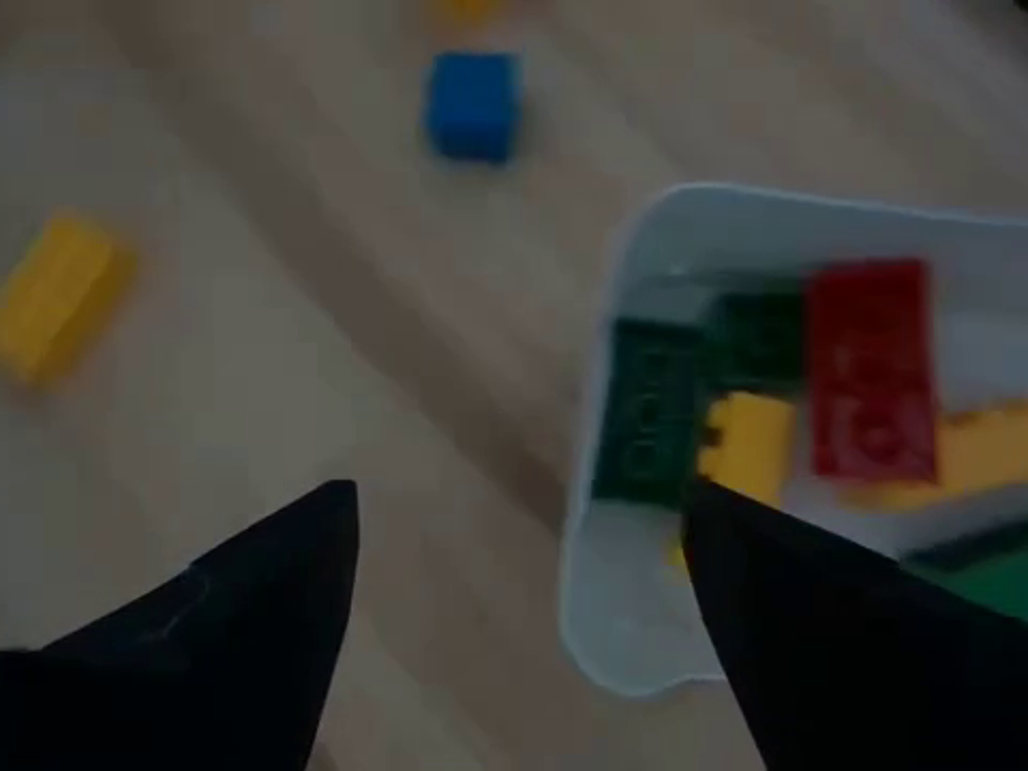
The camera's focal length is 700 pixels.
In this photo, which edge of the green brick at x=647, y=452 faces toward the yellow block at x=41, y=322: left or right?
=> left
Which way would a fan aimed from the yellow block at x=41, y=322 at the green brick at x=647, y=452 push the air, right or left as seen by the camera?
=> right
